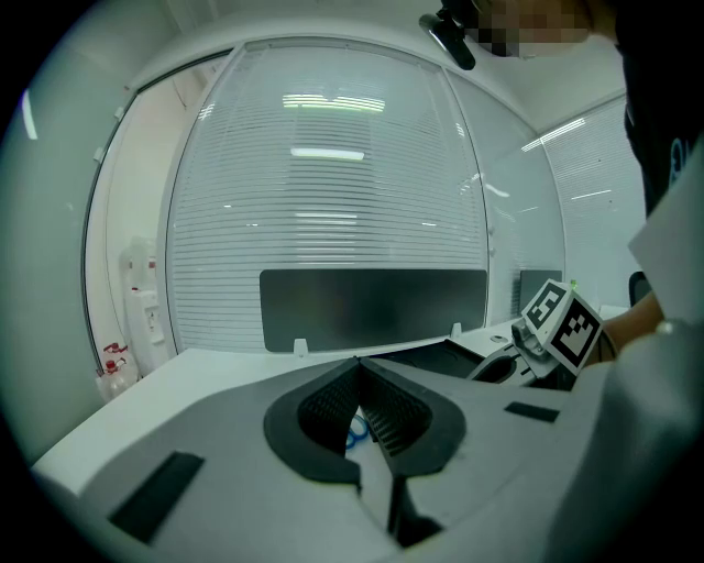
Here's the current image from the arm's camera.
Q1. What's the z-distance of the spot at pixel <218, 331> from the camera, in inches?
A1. 16.5 inches

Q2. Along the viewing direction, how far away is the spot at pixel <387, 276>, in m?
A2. 0.480 meters

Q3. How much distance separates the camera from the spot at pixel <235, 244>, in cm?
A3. 42.6 centimeters

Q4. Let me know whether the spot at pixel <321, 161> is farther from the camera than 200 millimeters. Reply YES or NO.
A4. YES

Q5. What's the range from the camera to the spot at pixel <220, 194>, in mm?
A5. 406 millimeters

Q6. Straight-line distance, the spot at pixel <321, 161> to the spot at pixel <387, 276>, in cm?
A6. 42.9 centimeters

